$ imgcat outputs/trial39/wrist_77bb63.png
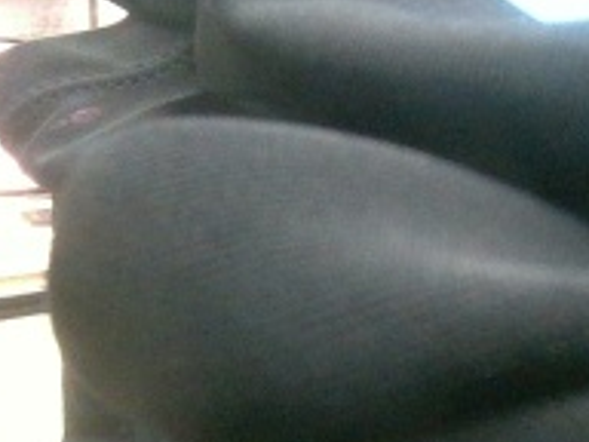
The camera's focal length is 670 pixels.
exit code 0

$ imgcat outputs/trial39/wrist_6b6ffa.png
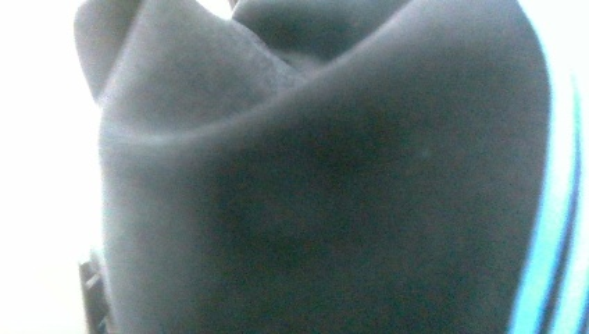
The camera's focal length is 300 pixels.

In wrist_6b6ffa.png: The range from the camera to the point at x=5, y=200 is 0.4 ft.
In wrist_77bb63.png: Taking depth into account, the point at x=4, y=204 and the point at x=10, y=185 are 0.2 ft apart.
